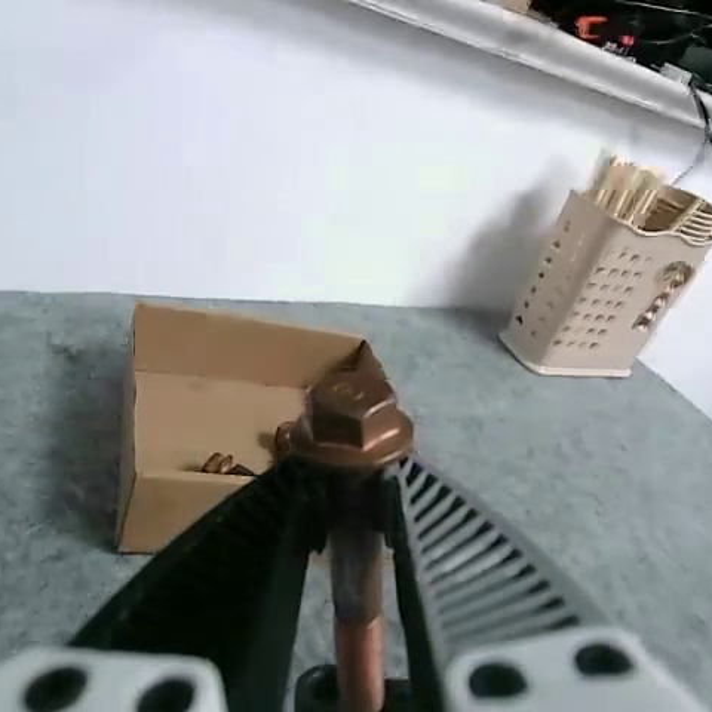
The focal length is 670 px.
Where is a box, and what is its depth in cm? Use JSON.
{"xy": [215, 378], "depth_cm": 44.9}
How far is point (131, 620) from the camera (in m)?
0.083
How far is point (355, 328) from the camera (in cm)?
58.3
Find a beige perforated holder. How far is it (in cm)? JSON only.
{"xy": [607, 278], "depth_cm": 58.5}
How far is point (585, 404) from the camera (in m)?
0.606
